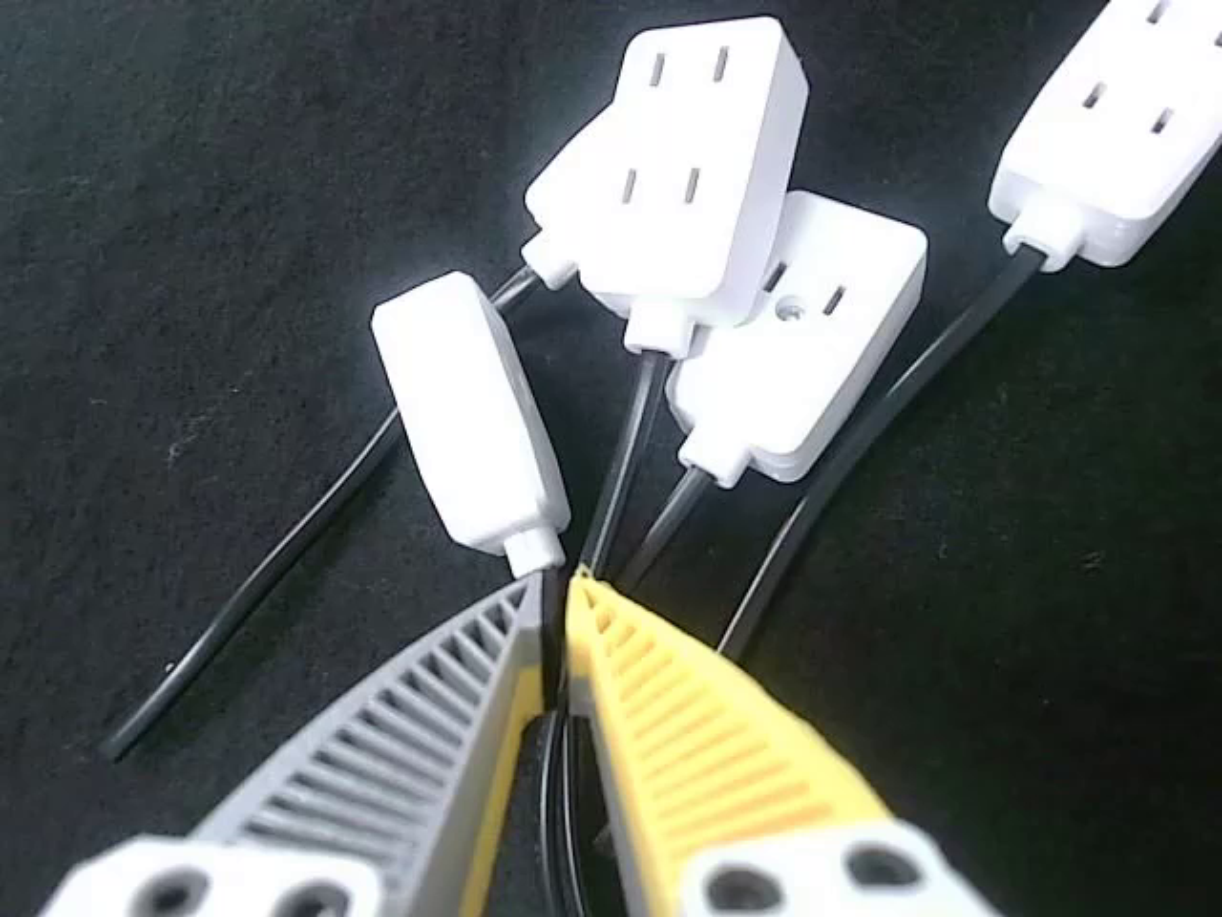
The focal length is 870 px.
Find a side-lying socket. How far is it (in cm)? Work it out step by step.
Location: (468, 423)
Edge pixels: (420, 286), (515, 538)
Size in the image = √((515 − 420)² + (538 − 286)²) = 269 px
True size ≈ 5.2 cm
Depth = focal length × true size ÷ size in the image = 870 × 5.2 ÷ 269 = 16.8 cm
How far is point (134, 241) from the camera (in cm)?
23.2
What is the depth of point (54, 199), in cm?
24.5
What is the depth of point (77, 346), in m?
0.224
